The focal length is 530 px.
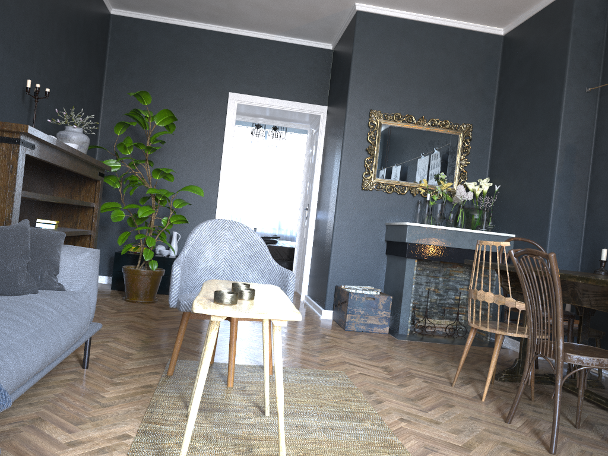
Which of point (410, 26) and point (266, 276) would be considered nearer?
point (266, 276)

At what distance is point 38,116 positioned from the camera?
4.02 m

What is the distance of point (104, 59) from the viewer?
5731mm

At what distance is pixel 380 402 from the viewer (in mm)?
2569

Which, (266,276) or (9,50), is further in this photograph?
(9,50)

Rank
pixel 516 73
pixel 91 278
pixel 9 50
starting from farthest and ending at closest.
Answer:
1. pixel 516 73
2. pixel 9 50
3. pixel 91 278

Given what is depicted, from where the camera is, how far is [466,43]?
17.0 ft

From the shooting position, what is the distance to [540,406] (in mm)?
2797

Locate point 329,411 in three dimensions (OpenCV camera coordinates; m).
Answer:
(0.11, 0.78, 2.34)

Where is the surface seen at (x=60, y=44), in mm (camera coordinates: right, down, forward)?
(-1997, -1573, 4324)

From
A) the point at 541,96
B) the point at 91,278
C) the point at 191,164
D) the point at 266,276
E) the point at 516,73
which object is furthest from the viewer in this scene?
the point at 191,164

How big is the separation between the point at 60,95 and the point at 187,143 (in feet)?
5.40

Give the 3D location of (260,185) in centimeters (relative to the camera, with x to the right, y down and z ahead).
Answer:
(-91, -106, 1098)

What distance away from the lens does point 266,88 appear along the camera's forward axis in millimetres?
6032

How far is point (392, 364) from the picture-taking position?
3389mm

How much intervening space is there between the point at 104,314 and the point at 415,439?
2735 mm

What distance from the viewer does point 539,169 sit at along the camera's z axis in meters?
4.37

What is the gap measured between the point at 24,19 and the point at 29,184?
114 centimetres

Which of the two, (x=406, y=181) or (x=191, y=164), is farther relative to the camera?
(x=191, y=164)

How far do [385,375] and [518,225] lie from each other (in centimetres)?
224

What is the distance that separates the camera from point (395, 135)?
5.07 metres

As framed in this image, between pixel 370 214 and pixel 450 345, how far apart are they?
145cm

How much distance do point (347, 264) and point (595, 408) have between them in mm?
2554
